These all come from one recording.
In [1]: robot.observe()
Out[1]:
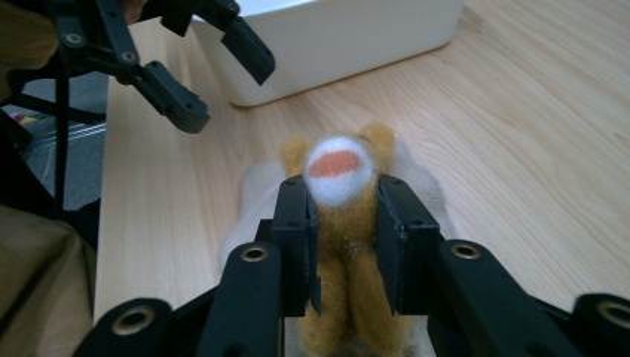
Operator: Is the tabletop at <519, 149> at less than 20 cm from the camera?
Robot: no
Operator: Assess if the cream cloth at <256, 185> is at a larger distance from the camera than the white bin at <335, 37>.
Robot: no
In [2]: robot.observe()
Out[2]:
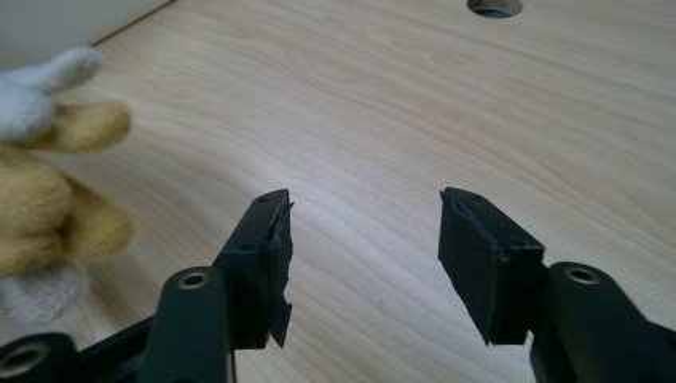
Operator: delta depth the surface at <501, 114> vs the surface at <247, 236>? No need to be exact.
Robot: 16 cm
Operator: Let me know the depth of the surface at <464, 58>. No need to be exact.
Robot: 28 cm
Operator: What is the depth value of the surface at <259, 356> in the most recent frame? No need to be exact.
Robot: 16 cm
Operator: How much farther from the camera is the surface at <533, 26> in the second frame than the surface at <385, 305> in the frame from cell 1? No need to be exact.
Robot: 21 cm
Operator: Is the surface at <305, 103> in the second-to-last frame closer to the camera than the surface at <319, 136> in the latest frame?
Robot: no
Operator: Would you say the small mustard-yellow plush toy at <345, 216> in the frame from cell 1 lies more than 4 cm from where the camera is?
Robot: yes
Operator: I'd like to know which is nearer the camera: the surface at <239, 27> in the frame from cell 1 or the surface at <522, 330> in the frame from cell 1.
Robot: the surface at <522, 330> in the frame from cell 1
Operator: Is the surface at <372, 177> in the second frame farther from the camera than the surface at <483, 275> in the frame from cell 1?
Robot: yes
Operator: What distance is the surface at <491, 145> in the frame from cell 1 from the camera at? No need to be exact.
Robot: 27 cm
